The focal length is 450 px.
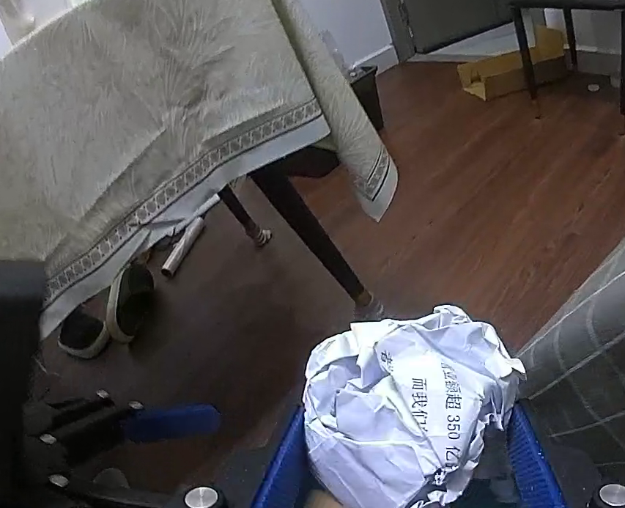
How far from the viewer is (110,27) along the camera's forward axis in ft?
1.293

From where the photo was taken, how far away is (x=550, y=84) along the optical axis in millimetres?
1414

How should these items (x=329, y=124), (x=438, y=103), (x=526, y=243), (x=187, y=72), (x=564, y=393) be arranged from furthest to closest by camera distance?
(x=438, y=103)
(x=526, y=243)
(x=329, y=124)
(x=187, y=72)
(x=564, y=393)

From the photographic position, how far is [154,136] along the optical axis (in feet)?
1.516

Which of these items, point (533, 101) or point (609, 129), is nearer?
point (609, 129)

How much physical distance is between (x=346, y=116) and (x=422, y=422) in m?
0.506

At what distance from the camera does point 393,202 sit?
3.898 feet

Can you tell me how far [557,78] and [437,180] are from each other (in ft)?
2.478

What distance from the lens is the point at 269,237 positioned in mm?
1277

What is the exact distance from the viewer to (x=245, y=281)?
117.5 cm

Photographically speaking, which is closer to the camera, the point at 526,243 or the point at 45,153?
the point at 45,153

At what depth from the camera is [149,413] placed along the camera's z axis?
222 mm

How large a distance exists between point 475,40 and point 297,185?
1.435m

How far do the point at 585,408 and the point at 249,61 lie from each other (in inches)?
18.53

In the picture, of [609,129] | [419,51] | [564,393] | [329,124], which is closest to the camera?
[564,393]

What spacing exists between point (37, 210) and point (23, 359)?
371 mm

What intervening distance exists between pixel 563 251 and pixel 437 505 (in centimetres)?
88.1

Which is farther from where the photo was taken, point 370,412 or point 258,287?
point 258,287

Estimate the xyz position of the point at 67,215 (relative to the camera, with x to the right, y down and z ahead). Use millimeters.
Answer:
(-265, -44, 429)

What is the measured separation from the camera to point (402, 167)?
131.1 cm

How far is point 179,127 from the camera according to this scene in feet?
1.567

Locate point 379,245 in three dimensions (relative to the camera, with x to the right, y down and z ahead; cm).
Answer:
(15.9, -2.0, 107.0)

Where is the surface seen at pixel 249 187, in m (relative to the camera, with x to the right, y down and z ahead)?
(-0.231, -0.239, 1.607)
